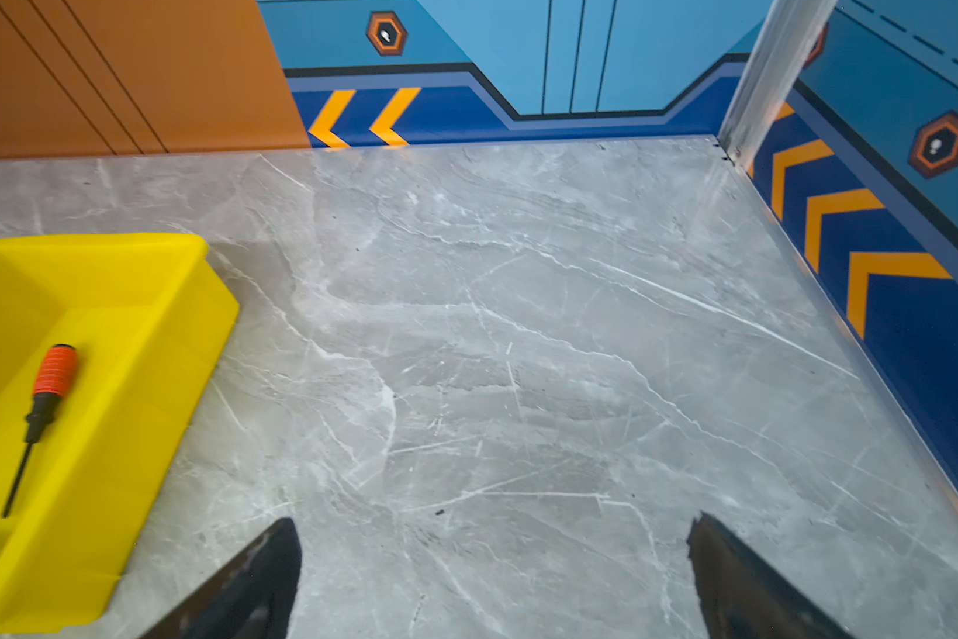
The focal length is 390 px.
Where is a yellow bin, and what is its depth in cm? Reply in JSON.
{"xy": [131, 297], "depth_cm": 35.4}
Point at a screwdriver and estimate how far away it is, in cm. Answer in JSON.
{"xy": [61, 361], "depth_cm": 31.3}
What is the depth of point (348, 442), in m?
0.290
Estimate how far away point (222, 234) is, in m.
0.426
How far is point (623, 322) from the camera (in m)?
0.349
